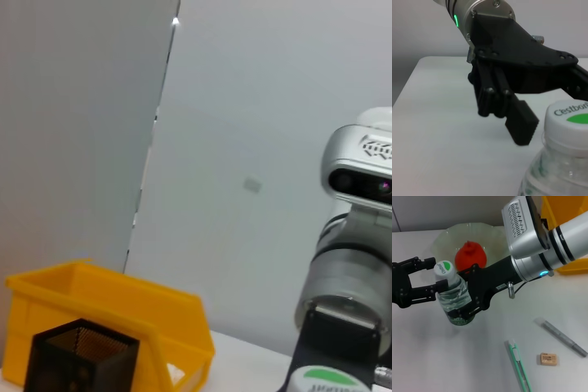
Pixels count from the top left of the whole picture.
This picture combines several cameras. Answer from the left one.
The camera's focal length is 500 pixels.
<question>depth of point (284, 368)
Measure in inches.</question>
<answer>29.9 in</answer>
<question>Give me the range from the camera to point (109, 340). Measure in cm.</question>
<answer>48.1 cm</answer>
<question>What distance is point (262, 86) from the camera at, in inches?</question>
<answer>33.2 in</answer>
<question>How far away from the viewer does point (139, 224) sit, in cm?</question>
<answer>90.4 cm</answer>
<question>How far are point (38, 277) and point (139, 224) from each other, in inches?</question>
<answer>13.3 in</answer>
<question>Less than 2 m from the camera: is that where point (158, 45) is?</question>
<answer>yes</answer>
